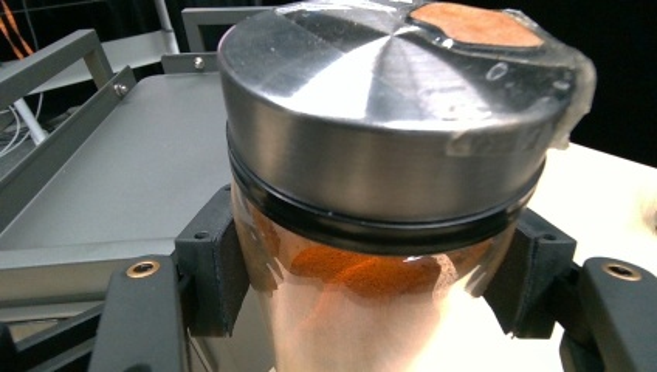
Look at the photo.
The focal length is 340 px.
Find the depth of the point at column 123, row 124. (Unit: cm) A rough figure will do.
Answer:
Around 25 centimetres.
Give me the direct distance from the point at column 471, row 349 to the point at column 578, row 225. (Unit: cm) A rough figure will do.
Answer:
Around 18 centimetres.
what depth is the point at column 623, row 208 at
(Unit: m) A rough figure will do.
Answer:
Around 0.34 metres.
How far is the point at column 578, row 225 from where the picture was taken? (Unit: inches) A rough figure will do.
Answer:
Around 13 inches.
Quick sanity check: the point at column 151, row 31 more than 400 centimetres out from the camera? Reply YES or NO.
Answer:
NO.
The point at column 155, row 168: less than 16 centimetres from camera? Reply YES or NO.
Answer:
NO.
